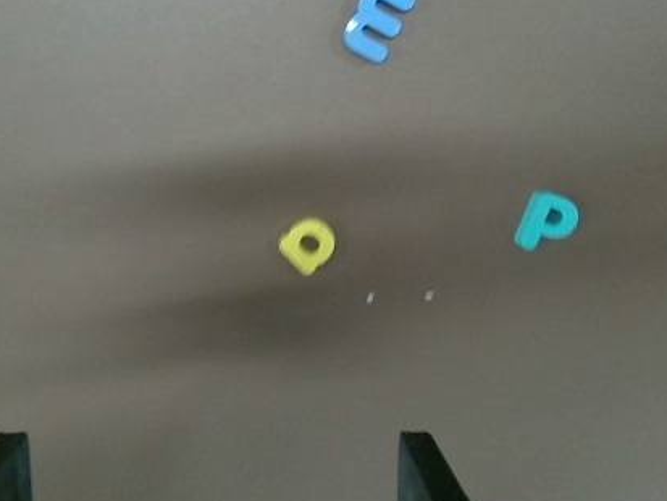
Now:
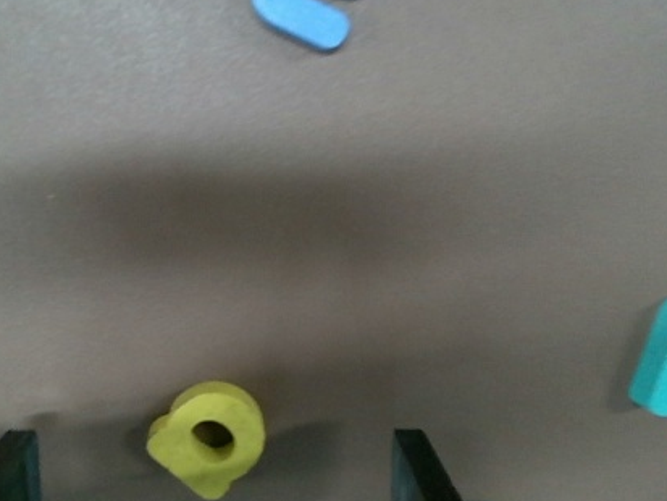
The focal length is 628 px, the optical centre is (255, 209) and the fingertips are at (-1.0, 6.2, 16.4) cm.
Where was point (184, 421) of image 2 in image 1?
[296, 235]
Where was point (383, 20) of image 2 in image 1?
[404, 48]
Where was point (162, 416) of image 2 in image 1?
[284, 233]
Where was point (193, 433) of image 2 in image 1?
[300, 242]
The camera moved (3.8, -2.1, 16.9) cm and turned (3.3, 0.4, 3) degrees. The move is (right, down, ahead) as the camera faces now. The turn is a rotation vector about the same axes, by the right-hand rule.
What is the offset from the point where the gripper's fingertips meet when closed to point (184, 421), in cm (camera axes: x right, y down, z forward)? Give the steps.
Same point in image 1: (296, 235)
Lens distortion: small
Corrected for the turn = (296, 235) rotated by (-3.3, -0.4, -3) degrees = (294, 269)
Parallax in y = 269 − 421 = -152 px
Pixels from centre = 269 − 209 = 60 px
Depth = (focal length × move down − pixels from centre × move ahead) ÷ parallax = (628 × (-2.1) − 60 × 16.9) ÷ (-152) = (-1318.8 − 1014) ÷ (-152) = -2332.8 ÷ (-152) = 15.3 cm
Right of the camera = (x − centre x) × depth ÷ focal length = (184 − 255) × 15.3 ÷ 628 = -1.7 cm
Down from the camera = (y − centre y) × depth ÷ focal length = (421 − 209) × 15.3 ÷ 628 = 5.2 cm
From the fingertips = (right, down, depth) − fingertips = (-1.7, 5.2, 15.3) − (-1.0, 6.2, 16.4) = (-0.7, -1.0, -1.1) cm
If I closed now, would that point be between the fingertips? maybe
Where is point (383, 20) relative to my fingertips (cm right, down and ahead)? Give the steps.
Same point in image 1: (404, 48)
Lens distortion: small
Corrected for the turn = (404, 48) rotated by (-3.3, -0.4, -3) degrees = (390, 79)
Parallax in y = 79 − 20 = 59 px
Pixels from centre = 79 − 209 = -130 px
Depth = (focal length × move down − pixels from centre × move ahead) ÷ parallax = (628 × (-2.1) − (-130) × 16.9) ÷ 59 = (-1318.8 − (-2197)) ÷ 59 = 878.2 ÷ 59 = 14.9 cm
Right of the camera = (x − centre x) × depth ÷ focal length = (383 − 255) × 14.9 ÷ 628 = 3.0 cm
Down from the camera = (y − centre y) × depth ÷ focal length = (20 − 209) × 14.9 ÷ 628 = -4.5 cm
From the fingertips = (right, down, depth) − fingertips = (3.0, -4.5, 14.9) − (-1.0, 6.2, 16.4) = (4.0, -10.7, -1.5) cm
If I closed now, would that point be between the fingertips? no
